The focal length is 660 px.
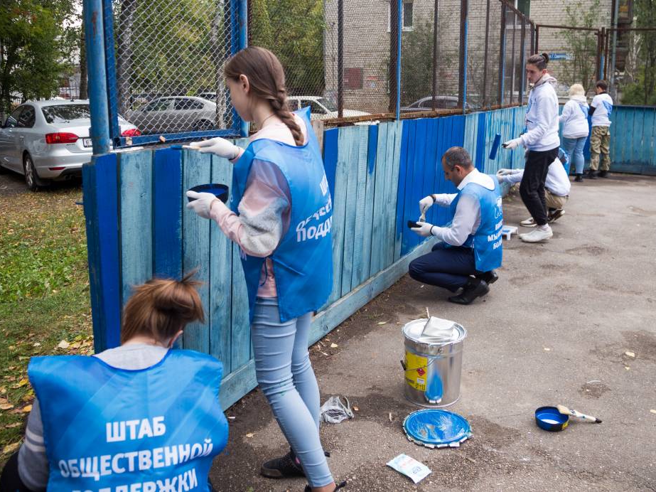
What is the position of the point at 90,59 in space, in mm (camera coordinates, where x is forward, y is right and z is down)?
(2746, -967, -761)

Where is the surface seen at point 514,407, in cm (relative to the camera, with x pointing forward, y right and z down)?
(389, 111, 96)

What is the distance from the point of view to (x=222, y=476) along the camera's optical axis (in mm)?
3215

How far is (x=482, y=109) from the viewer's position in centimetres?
968

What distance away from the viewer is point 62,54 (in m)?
26.2

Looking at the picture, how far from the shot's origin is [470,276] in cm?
575

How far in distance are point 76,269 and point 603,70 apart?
1358cm

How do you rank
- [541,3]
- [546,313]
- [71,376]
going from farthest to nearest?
[541,3]
[546,313]
[71,376]

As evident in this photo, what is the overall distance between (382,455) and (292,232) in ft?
4.76

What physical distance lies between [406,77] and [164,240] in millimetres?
3862

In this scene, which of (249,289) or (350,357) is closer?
(249,289)

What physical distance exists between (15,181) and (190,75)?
1107 centimetres

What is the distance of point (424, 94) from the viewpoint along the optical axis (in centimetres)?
708

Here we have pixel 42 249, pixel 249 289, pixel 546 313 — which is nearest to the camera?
pixel 249 289

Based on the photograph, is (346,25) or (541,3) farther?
(541,3)

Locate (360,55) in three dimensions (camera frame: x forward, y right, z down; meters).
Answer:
(5.36, 0.27, -1.54)

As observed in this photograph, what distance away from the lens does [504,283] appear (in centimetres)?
631

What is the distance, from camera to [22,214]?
9.99 meters

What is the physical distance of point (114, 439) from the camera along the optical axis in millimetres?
1962

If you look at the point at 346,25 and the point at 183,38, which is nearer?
the point at 183,38

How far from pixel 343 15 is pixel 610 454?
347 centimetres

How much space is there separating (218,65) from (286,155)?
1296 millimetres

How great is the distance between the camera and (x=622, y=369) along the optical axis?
4369mm
